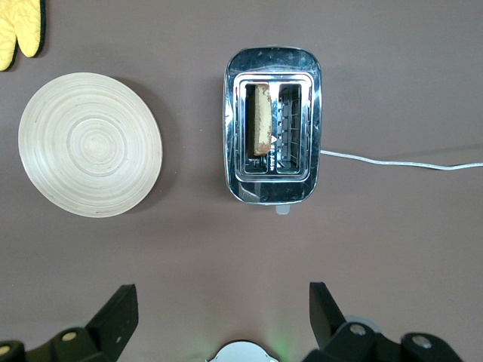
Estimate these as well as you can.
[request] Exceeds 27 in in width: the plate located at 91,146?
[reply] no
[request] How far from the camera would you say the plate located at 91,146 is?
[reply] 25 in
